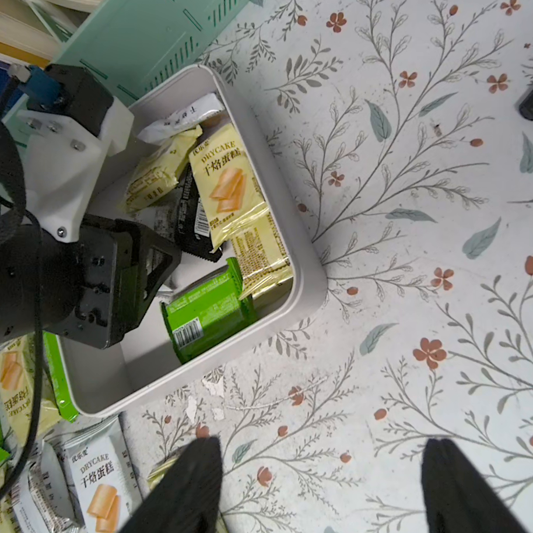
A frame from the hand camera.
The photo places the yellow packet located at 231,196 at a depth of 27.0 cm.
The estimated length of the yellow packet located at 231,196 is 7.2 cm.
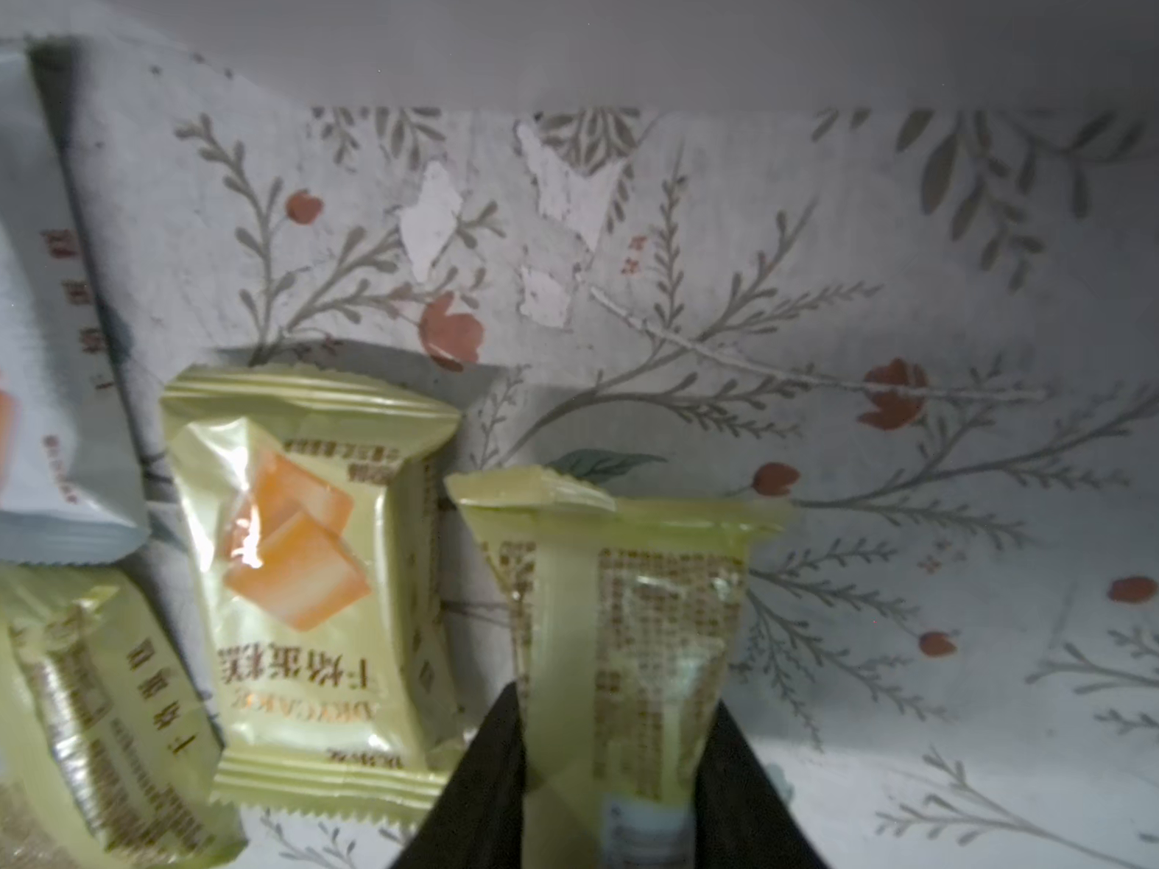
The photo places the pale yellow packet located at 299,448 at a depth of 8.0 cm.
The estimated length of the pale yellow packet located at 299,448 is 8.5 cm.
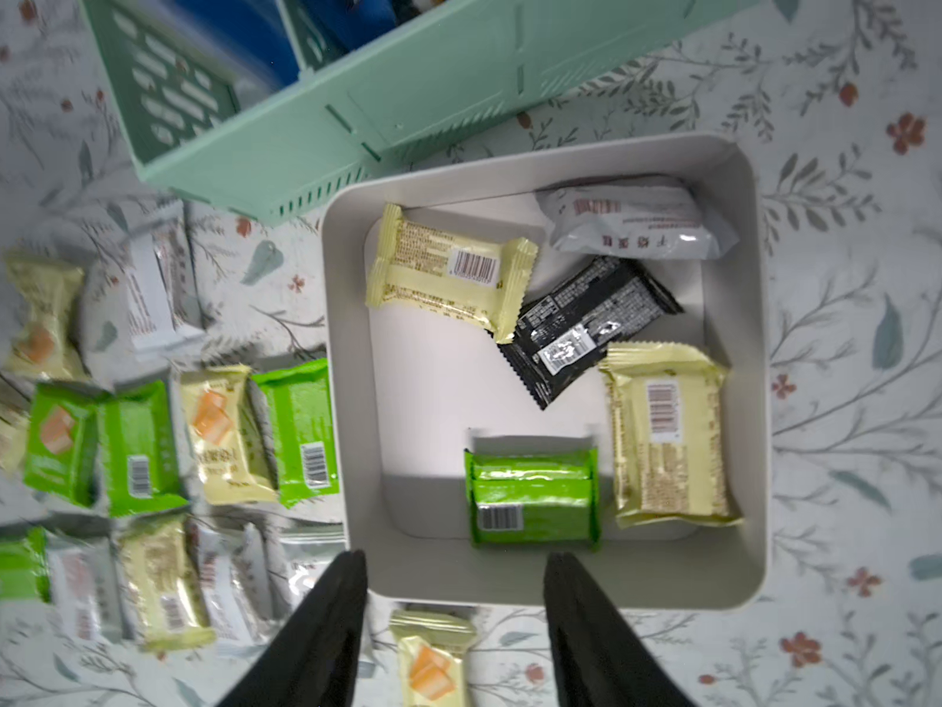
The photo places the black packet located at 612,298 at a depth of 20.0 cm.
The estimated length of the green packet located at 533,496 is 7.0 cm.
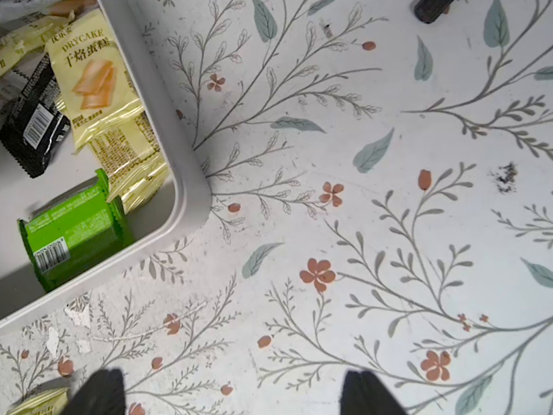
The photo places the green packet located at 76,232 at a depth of 28.1 cm.
